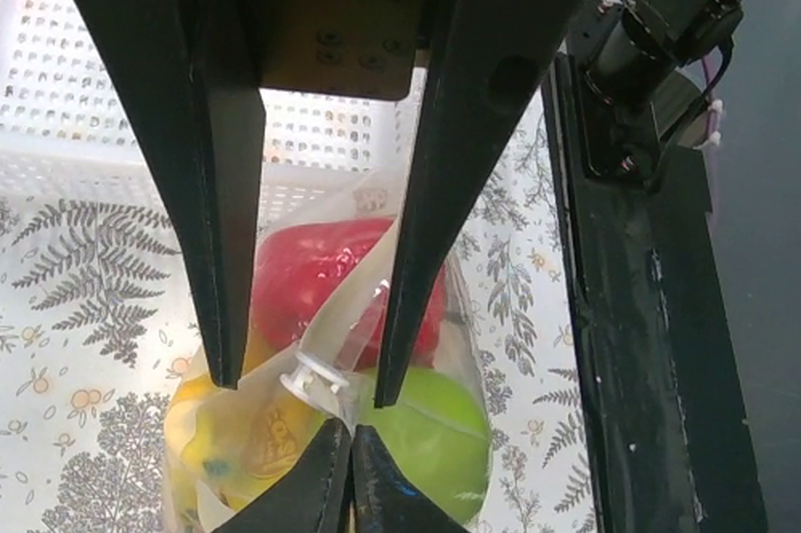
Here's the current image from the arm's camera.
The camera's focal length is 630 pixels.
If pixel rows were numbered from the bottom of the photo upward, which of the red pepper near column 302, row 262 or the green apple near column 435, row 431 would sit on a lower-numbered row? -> the green apple
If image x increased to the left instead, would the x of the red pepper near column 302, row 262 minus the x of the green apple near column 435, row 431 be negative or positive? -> positive
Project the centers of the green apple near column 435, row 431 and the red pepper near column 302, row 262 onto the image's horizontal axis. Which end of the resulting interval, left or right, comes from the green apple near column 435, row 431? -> right
